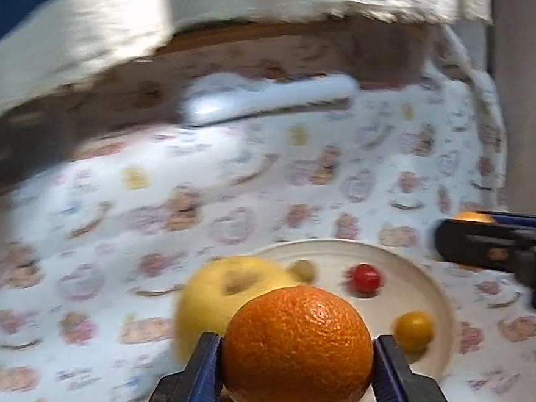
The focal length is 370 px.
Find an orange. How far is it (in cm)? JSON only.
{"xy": [297, 351], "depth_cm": 9.9}
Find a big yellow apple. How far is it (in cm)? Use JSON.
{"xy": [222, 285], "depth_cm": 21.0}
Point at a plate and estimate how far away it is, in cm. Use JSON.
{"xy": [409, 288], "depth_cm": 29.5}
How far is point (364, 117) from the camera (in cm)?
32.2
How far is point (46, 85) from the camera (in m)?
0.156
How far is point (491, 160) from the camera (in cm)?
40.4
